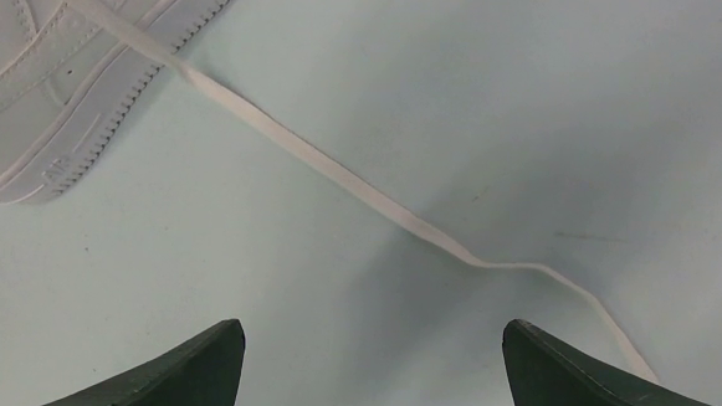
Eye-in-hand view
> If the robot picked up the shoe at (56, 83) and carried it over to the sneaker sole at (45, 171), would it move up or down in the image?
down
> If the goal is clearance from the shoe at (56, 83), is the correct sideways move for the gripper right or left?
right
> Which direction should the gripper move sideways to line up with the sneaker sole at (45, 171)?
left
